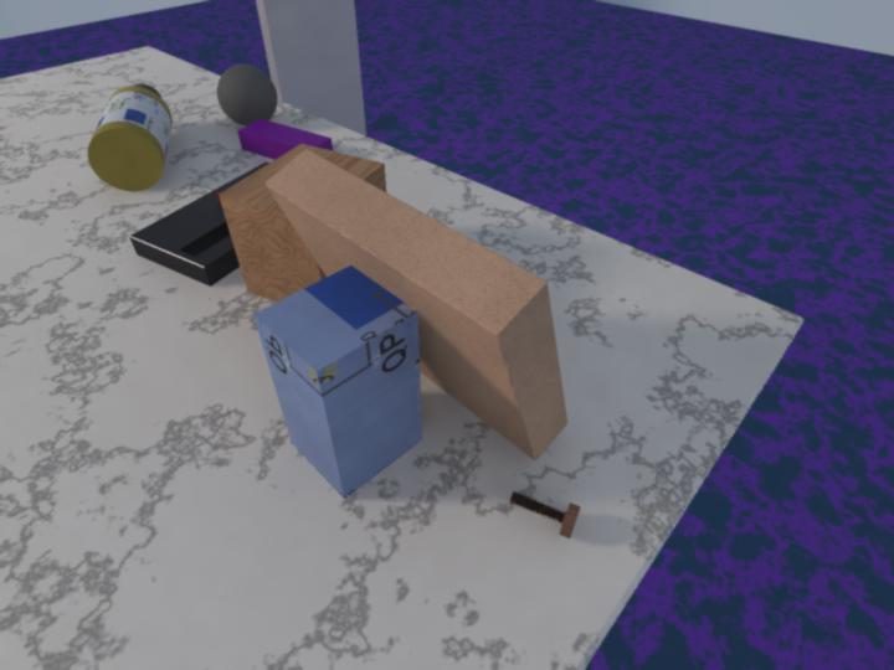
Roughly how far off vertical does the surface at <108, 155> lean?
approx. 0 deg
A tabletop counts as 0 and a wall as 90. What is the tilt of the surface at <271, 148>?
approx. 89 deg
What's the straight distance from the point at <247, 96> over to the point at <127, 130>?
approx. 130 mm
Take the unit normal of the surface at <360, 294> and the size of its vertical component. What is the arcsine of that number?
approx. 90 deg
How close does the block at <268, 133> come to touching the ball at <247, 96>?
approx. 10 mm
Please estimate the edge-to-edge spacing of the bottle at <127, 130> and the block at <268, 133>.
approx. 58 mm
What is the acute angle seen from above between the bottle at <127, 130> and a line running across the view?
approx. 74 deg
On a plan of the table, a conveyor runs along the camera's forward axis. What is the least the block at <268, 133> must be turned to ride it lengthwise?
approx. 60 deg
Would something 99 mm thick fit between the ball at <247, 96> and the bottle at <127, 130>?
no
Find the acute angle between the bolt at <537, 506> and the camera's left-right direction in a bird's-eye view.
approx. 25 deg
